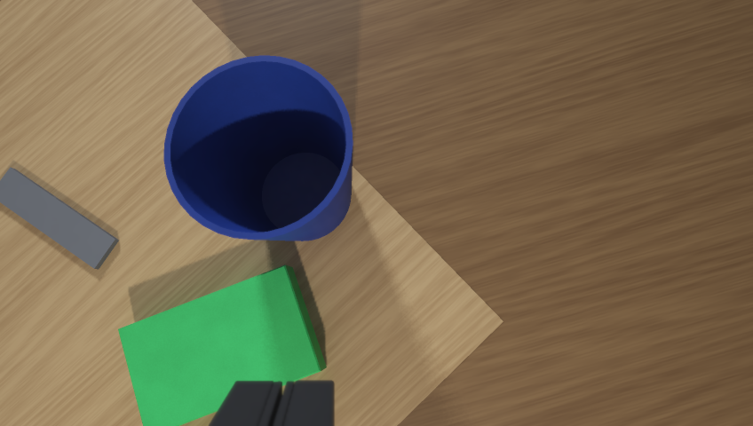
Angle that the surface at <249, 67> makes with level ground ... 81 degrees
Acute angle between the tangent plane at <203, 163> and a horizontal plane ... 82 degrees
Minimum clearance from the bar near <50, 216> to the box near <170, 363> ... 0.047 m
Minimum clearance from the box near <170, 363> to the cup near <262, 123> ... 0.014 m
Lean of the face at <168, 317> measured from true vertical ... 89 degrees
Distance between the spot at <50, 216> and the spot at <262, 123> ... 0.166 m
